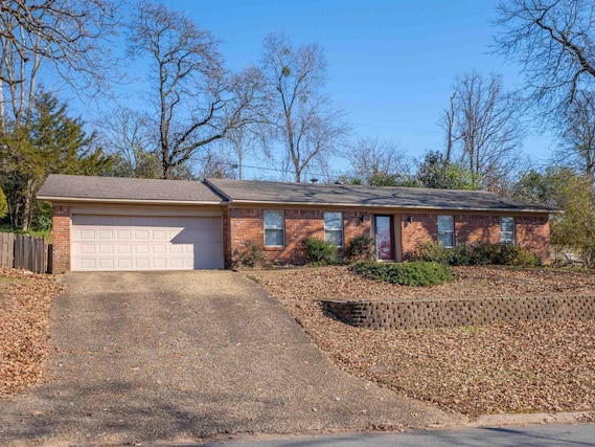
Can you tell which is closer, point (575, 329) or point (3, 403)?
point (3, 403)

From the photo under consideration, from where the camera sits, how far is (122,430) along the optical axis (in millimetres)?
6676

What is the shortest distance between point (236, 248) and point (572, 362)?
11.7 meters

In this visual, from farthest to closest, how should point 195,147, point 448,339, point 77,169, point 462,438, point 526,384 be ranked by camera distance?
point 195,147 > point 77,169 > point 448,339 > point 526,384 > point 462,438

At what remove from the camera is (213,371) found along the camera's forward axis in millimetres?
9435

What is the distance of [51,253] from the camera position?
17.9 meters

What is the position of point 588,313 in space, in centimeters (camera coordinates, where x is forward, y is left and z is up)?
(1476, -754, -233)

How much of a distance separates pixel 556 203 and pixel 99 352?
94.6ft

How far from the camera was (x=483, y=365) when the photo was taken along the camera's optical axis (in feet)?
34.0

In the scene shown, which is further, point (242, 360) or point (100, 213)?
point (100, 213)

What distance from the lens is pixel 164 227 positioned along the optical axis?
1980 cm

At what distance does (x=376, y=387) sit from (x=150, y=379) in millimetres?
3501

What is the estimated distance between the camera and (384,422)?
742 centimetres

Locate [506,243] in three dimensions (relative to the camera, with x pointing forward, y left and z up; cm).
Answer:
(2460, -900, -85)

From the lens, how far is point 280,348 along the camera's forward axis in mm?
10949

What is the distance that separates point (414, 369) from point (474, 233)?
1512cm

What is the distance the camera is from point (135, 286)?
15447 mm

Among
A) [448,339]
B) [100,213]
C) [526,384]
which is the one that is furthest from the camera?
[100,213]

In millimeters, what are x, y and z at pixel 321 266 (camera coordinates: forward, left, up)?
(20064, -840, -1493)

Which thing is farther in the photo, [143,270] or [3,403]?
[143,270]

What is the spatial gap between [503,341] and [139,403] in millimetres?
7899

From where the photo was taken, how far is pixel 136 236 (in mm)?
19435

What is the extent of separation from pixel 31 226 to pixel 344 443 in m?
26.3
